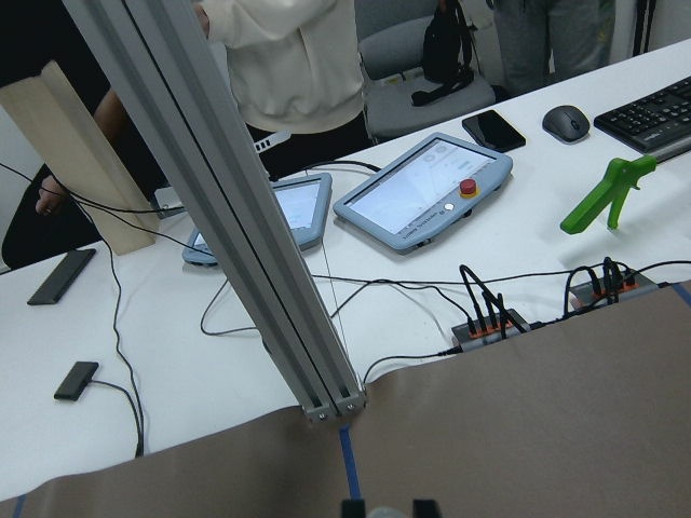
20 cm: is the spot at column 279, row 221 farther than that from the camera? Yep
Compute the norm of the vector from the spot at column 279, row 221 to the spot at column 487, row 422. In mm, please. 299 mm
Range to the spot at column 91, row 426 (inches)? 30.1 in
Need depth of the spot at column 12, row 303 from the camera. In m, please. 1.106 m
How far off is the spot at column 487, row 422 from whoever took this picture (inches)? 19.6 in
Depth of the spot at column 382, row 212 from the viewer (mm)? 880 mm
